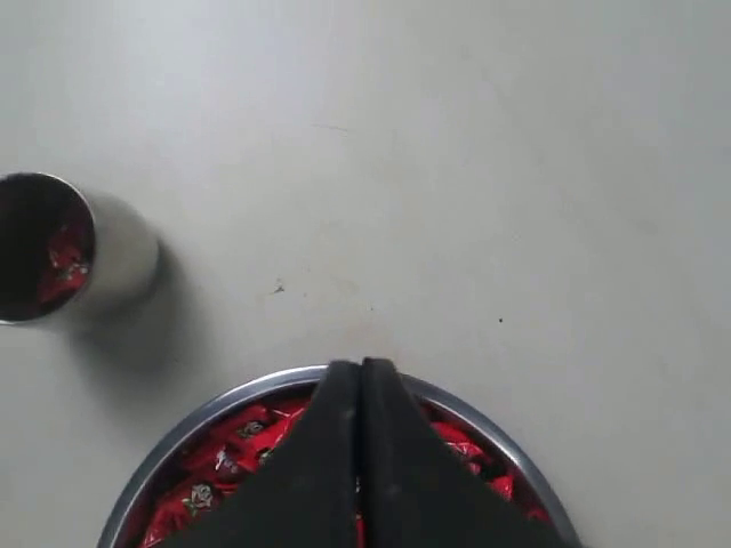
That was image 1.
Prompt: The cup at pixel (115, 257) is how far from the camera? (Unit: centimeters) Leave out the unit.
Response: 25.4

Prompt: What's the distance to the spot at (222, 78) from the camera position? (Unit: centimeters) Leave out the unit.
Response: 33.4

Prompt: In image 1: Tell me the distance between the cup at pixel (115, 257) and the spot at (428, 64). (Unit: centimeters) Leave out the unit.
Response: 20.2

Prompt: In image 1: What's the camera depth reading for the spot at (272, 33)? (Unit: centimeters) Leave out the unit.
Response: 33.7

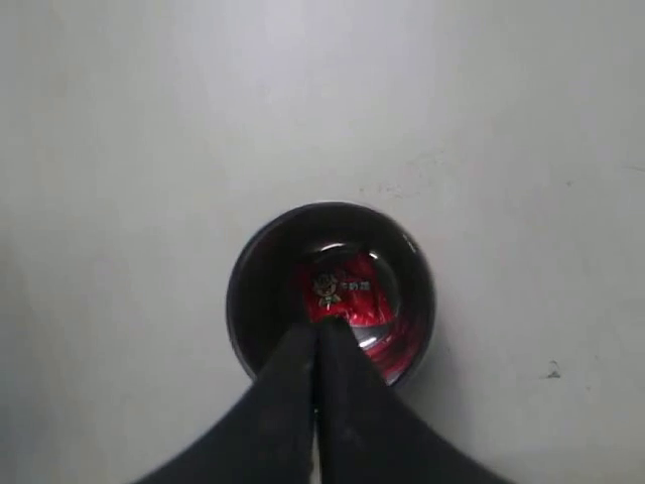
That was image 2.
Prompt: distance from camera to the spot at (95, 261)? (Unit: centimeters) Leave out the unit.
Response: 25.2

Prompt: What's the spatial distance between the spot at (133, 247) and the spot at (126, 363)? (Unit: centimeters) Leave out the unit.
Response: 5.6

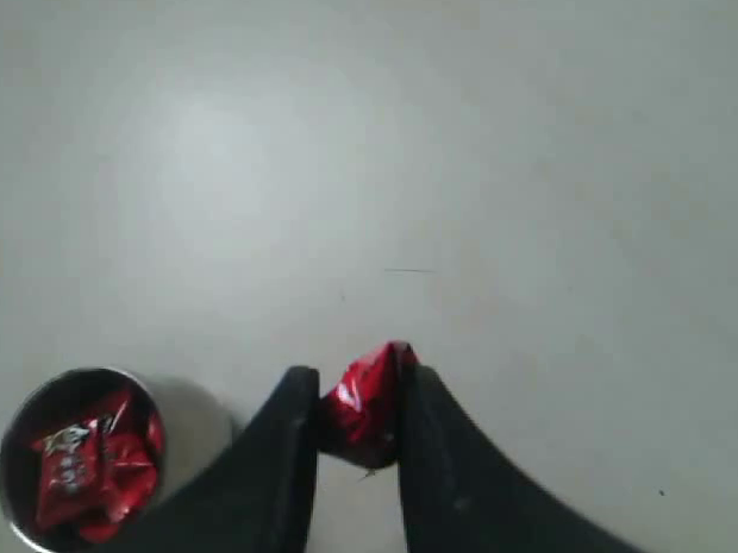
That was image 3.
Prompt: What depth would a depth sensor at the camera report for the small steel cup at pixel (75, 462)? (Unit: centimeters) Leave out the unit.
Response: 21.6

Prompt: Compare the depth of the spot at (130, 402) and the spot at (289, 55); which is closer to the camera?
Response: spot at (130, 402)

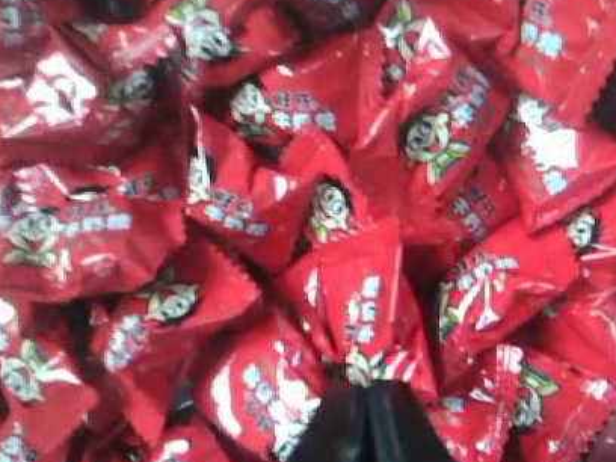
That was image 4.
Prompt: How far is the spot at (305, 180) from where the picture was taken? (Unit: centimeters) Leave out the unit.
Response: 16.3

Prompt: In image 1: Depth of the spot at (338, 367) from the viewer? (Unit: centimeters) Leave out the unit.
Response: 11.1

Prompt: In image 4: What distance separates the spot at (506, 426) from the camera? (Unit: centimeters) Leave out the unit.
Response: 16.1

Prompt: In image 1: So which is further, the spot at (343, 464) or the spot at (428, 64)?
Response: spot at (428, 64)

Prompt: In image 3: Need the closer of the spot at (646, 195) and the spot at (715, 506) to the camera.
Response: spot at (715, 506)

